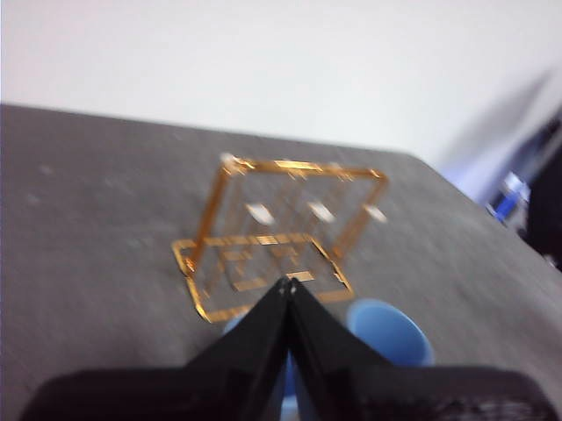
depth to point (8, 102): 0.642m.
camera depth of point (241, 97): 0.825m.
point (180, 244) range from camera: 0.524m.
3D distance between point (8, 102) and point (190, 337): 0.514m.
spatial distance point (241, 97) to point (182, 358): 0.573m.
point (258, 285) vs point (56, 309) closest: Point (56, 309).
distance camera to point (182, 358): 0.397m.
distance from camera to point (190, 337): 0.419m.
